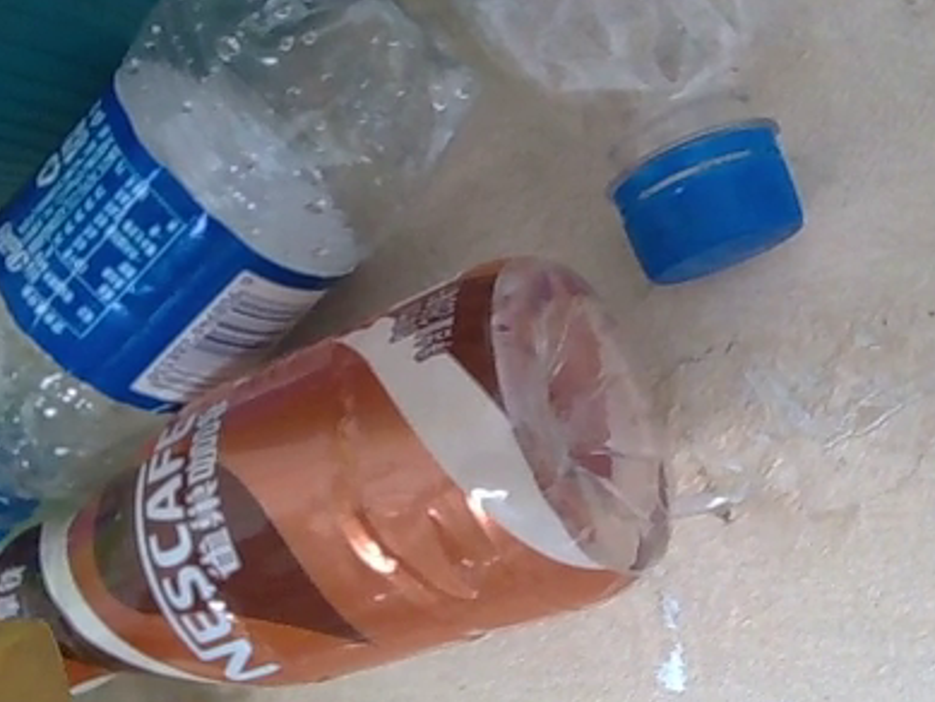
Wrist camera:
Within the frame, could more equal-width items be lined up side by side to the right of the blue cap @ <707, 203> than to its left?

no

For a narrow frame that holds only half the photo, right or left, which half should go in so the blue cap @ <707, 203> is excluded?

left

